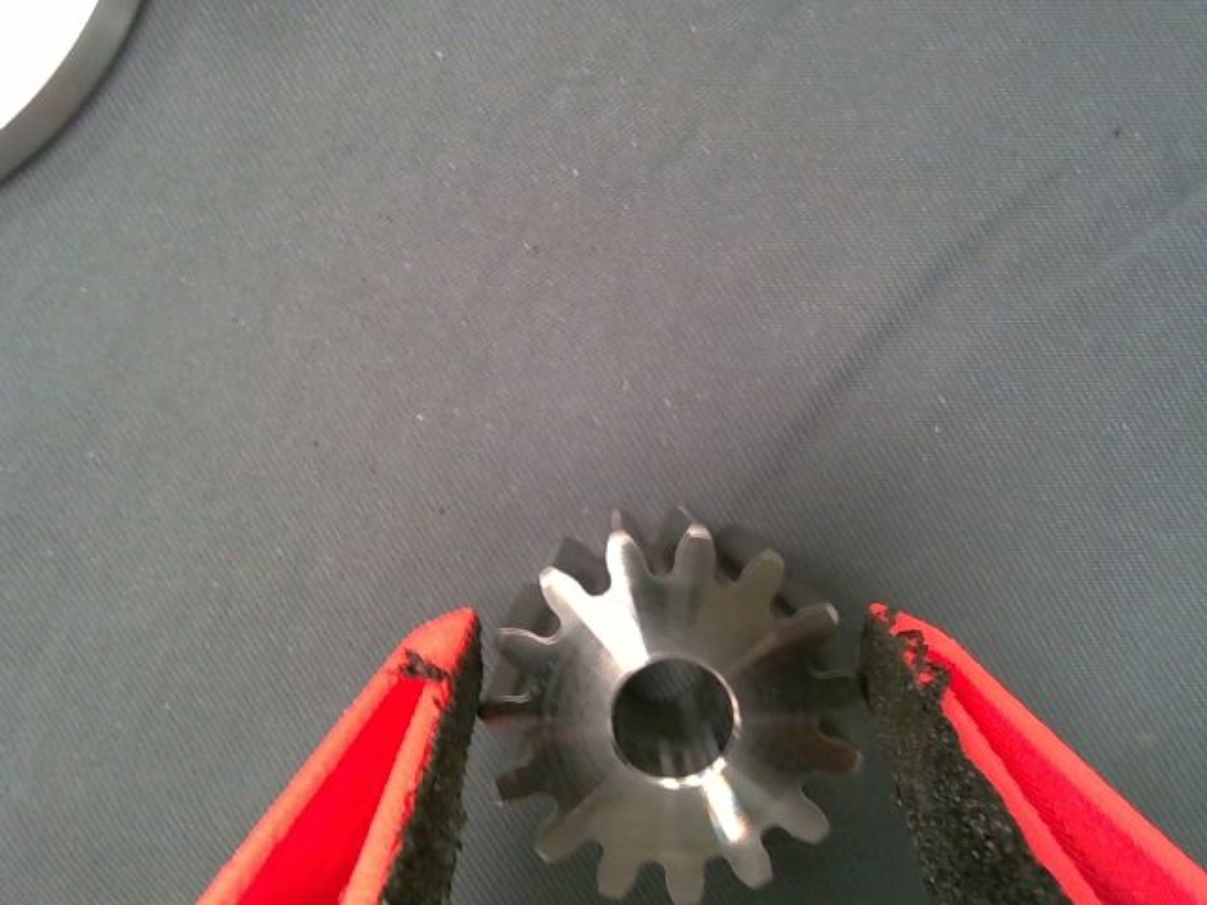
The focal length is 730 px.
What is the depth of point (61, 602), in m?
0.117
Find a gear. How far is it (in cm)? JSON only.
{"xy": [644, 743], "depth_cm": 8.8}
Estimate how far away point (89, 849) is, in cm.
12.0
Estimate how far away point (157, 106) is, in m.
0.113
